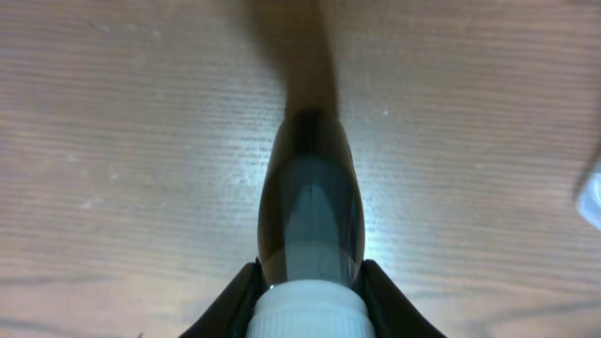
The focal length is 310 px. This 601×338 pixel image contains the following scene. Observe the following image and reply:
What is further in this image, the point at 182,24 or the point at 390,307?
the point at 182,24

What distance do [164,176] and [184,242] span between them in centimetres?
4.9

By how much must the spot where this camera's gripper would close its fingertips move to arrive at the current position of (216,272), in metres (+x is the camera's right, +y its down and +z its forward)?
(-0.059, 0.039, 0.118)

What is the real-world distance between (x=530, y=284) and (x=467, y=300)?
44 mm

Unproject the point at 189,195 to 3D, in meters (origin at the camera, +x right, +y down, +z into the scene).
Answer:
(-0.070, 0.016, 0.188)

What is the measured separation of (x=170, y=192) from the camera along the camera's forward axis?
18.7 centimetres

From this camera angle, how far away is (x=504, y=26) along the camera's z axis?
5.80 inches

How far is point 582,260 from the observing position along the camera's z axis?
0.205 m

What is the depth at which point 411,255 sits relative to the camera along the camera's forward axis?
0.205 metres

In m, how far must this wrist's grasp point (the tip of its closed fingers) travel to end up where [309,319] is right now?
0.029

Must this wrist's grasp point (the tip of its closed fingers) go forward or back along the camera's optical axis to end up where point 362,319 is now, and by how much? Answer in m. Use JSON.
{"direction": "back", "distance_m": 0.025}

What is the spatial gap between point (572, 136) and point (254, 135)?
7.01 inches

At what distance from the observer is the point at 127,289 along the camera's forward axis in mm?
220

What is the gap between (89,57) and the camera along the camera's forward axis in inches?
6.14

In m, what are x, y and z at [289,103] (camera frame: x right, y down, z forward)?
(-0.007, -0.035, 0.164)

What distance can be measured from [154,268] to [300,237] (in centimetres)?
17.0

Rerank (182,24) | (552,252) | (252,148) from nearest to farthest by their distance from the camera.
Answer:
(182,24)
(252,148)
(552,252)

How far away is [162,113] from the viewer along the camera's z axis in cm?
16.7

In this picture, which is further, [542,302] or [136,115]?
[542,302]

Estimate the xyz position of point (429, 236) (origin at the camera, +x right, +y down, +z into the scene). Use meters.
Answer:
(0.083, 0.043, 0.198)

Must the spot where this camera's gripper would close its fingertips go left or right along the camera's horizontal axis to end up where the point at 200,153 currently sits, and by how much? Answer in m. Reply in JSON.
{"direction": "left", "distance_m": 0.058}

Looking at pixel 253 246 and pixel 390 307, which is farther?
pixel 253 246

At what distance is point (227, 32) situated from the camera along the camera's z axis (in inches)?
5.92

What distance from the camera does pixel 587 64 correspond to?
0.153 m

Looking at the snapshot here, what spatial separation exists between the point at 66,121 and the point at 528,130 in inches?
10.18

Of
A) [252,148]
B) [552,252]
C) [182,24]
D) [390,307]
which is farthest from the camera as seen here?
[552,252]

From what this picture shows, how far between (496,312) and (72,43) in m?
0.321
